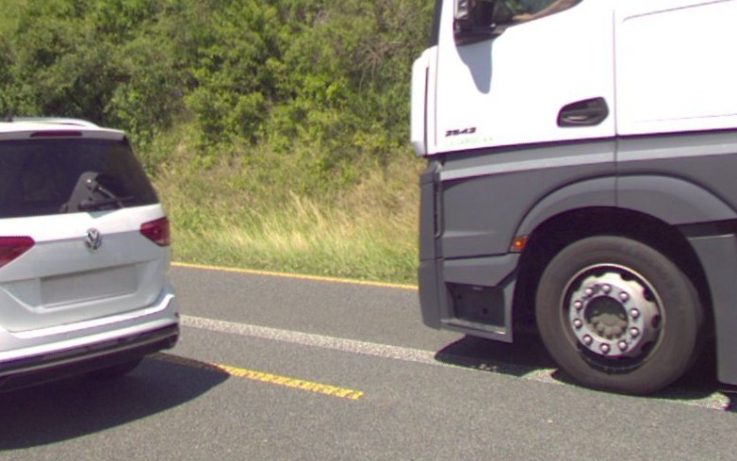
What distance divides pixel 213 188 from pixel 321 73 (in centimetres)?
1306

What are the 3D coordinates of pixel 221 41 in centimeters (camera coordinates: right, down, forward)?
(-259, -326, 1637)

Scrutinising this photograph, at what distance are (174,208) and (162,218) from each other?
67 millimetres

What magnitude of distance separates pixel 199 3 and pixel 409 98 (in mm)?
6674

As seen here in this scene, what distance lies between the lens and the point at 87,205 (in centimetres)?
431

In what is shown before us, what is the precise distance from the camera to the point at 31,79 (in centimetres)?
1859

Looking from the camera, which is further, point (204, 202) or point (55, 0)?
point (55, 0)

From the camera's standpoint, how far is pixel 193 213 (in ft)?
11.2

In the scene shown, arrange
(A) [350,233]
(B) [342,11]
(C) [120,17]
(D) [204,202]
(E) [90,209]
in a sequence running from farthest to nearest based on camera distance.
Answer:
(C) [120,17], (B) [342,11], (E) [90,209], (A) [350,233], (D) [204,202]

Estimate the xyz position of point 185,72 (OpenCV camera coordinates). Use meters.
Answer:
(-3.34, -2.78, 16.72)

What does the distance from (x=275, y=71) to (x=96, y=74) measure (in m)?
4.48

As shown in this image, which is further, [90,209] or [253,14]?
[253,14]

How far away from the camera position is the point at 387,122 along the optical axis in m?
14.6

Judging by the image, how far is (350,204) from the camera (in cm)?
396

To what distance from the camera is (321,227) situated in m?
3.76

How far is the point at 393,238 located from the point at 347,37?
1091 centimetres

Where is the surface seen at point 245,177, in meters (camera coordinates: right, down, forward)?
(-0.47, -0.19, 3.54)

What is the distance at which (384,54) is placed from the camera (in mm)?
14886

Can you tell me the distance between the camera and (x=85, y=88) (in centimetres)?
1785

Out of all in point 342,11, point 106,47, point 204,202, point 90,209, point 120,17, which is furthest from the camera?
point 120,17

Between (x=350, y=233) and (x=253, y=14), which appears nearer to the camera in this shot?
(x=350, y=233)

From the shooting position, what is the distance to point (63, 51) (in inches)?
715

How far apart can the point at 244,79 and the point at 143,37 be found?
3.72m
